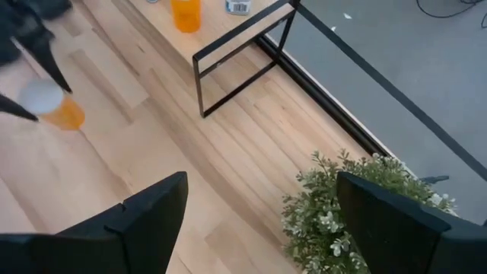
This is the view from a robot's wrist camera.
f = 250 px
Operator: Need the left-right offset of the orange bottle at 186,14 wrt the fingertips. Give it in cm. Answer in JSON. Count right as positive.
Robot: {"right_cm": -8.3}
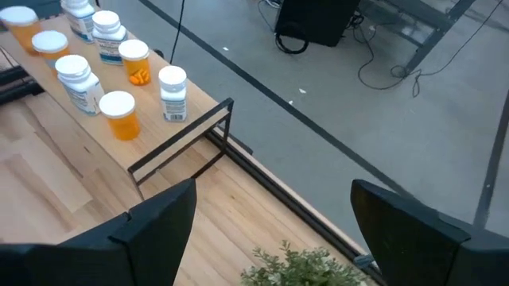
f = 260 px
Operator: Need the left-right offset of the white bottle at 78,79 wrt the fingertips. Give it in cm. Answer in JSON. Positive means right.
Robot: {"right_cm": -25.4}
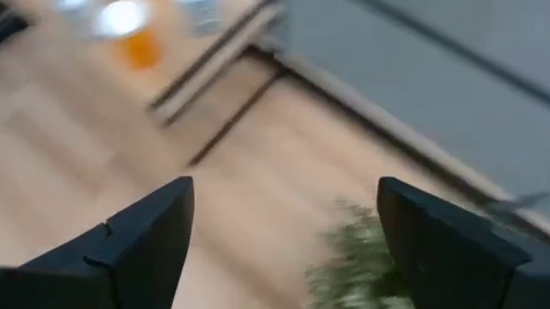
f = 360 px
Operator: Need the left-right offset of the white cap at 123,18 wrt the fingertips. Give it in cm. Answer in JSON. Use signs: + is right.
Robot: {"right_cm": -14.2}
